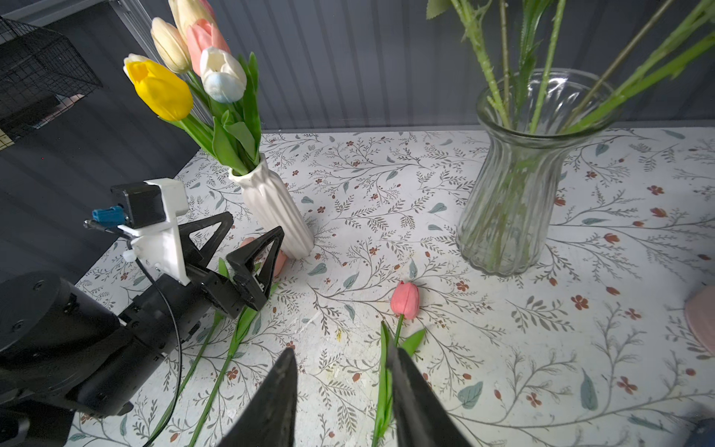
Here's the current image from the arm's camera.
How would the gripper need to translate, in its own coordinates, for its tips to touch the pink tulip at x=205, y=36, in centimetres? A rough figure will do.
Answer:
left: 11, up: 12, forward: 17
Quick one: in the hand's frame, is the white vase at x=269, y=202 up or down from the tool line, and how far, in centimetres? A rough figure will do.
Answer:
down: 4
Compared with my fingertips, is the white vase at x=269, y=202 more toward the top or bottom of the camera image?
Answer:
top
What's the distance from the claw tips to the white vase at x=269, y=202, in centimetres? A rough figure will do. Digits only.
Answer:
28
